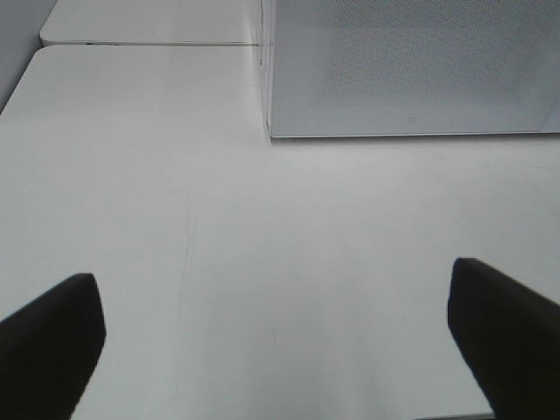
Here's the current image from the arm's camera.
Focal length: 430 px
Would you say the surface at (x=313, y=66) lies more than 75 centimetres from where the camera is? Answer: No
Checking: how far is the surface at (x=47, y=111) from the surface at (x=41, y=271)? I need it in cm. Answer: Around 24.8 centimetres, point to point.
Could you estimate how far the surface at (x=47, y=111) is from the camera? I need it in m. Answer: About 0.562 metres from the camera.
